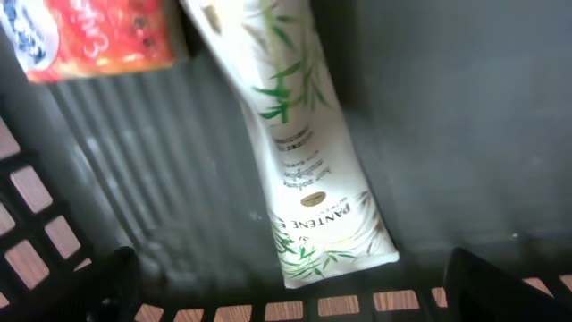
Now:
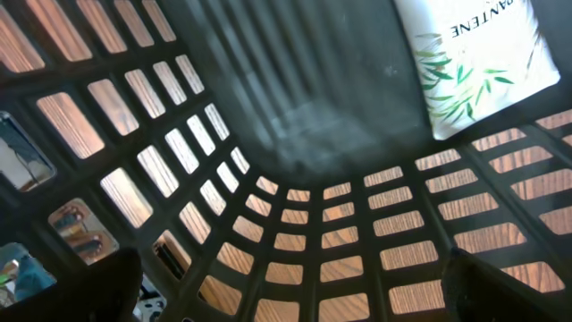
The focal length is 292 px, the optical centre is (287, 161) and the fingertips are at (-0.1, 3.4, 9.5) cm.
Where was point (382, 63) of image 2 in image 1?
[248, 208]
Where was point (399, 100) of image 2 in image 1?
[261, 242]
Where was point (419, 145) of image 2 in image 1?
[278, 286]
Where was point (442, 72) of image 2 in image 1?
[288, 247]
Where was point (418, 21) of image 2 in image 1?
[269, 201]
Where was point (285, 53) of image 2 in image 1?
[150, 175]
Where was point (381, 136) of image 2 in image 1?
[244, 268]
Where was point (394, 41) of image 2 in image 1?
[258, 194]
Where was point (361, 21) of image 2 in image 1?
[228, 171]
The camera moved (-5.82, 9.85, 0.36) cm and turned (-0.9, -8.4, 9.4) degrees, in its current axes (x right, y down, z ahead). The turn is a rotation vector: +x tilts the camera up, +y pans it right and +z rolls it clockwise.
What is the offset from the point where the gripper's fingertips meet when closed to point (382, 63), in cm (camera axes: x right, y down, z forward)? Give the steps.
Match in image 1: (248, 208)
Lens distortion: small
With the camera's turn undone = (248, 208) rotated by (0.9, 8.4, -9.4) degrees = (299, 205)
Disparity in y = 205 - 63 = 142 px
Pixels from centre = 205 - 161 = 44 px
Depth = (focal length * move down - pixels from centre * move ahead) / disparity = (292 * 9.85 - 44 * 0.36) / 142 = (2876.2 - 15.84) / 142 = 2860.36 / 142 = 20.1 cm
Right of the camera = (x - centre x) * depth / focal length = (382 - 287) * 20.1 / 292 = 6.5 cm
Down from the camera = (y - centre y) * depth / focal length = (63 - 161) * 20.1 / 292 = -6.7 cm
Offset = (right, down, depth) - fingertips = (6.5, -6.7, 20.1) - (-0.1, 3.4, 9.5) = (6.6, -10.1, 10.6) cm
If I closed now, would that point be between the fingertips? no
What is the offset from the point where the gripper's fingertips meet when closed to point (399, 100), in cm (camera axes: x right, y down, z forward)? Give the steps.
Match in image 1: (261, 242)
Lens distortion: small
With the camera's turn undone = (261, 242) rotated by (0.9, 8.4, -9.4) degrees = (317, 237)
Disparity in y = 237 - 100 = 137 px
Pixels from centre = 237 - 161 = 76 px
Depth = (focal length * move down - pixels from centre * move ahead) / disparity = (292 * 9.85 - 76 * 0.36) / 137 = (2876.2 - 27.36) / 137 = 2848.84 / 137 = 20.8 cm
Right of the camera = (x - centre x) * depth / focal length = (399 - 287) * 20.8 / 292 = 8.0 cm
Down from the camera = (y - centre y) * depth / focal length = (100 - 161) * 20.8 / 292 = -4.3 cm
Offset = (right, down, depth) - fingertips = (8.0, -4.3, 20.8) - (-0.1, 3.4, 9.5) = (8.1, -7.7, 11.3) cm
If I closed now, would that point be between the fingertips? no
